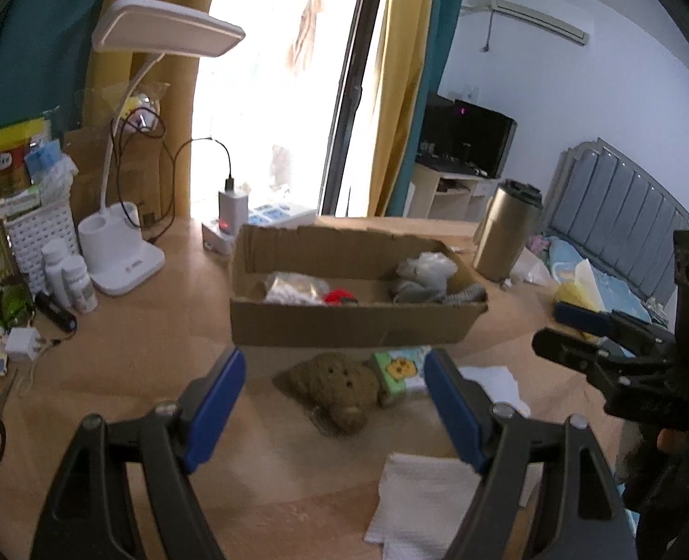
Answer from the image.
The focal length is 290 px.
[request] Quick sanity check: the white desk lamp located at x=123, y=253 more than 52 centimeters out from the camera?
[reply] no
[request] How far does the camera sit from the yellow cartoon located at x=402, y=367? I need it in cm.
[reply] Depth: 24.2 centimeters.
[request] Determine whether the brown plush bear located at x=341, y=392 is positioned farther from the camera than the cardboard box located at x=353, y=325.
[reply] no
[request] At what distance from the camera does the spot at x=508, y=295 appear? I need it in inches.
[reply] Somewhere near 16.6 inches.
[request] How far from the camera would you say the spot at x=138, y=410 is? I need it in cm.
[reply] 17.0 centimeters or so.
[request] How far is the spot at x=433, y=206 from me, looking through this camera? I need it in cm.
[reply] Roughly 142.7 centimeters from the viewpoint.
